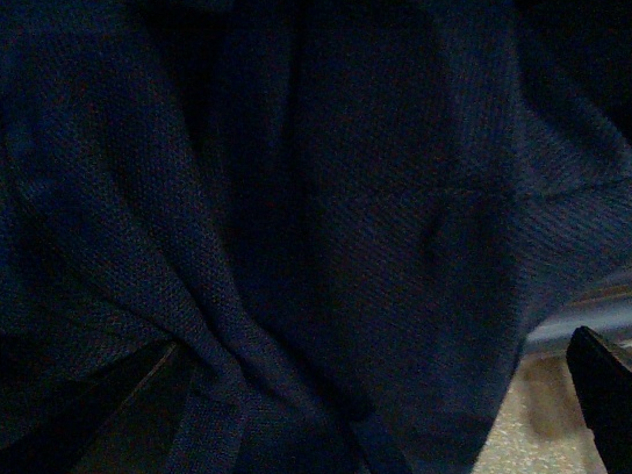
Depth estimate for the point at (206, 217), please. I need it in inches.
The depth is 3.4in.
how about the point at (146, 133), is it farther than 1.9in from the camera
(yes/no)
Yes.
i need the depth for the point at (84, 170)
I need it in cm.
I'd say 8.2cm.
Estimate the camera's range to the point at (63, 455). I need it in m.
That's 0.065m.
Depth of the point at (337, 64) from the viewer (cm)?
Approximately 7.4cm.
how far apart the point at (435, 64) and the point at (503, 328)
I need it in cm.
It comes to 4.6cm.
